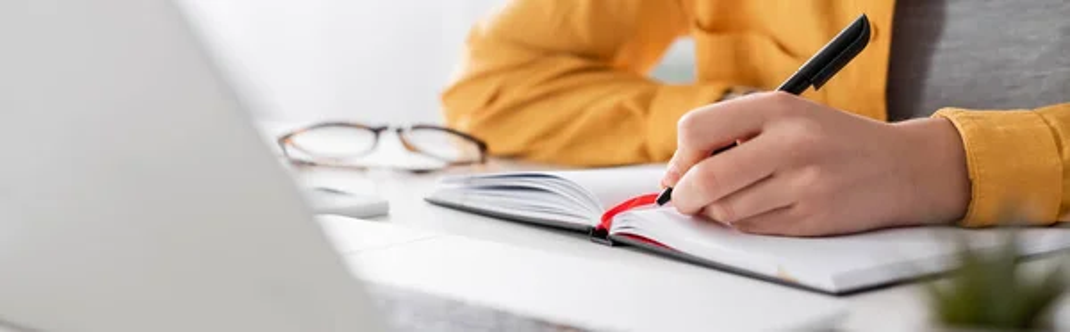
Input: How far is the pen cap from where the picture was taken? Use metres. Just the number.
Output: 0.844
Input: Quick question, how long is the eyeglasses? Use metres. Just the number.
Output: 0.140
Input: To grasp the pen cap, what opening width is needed? Use metres. Just the number.
Output: 0.012
